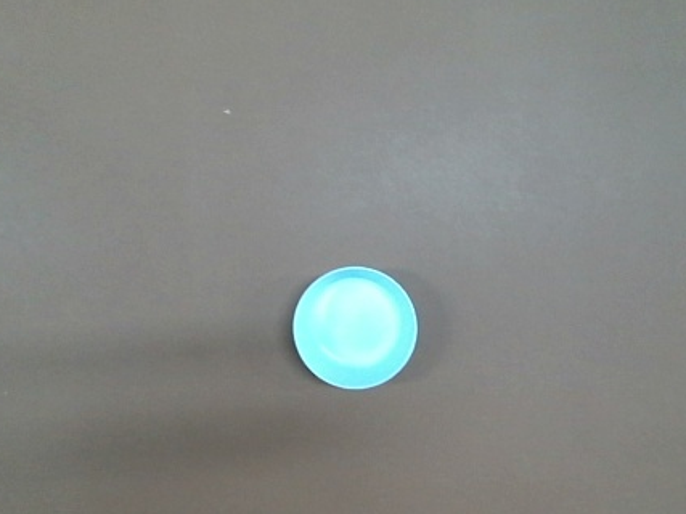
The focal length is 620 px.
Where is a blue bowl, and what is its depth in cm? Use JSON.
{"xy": [357, 326], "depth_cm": 64.1}
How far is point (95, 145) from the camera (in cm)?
62.6
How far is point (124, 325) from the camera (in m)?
0.654
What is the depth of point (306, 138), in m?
0.619
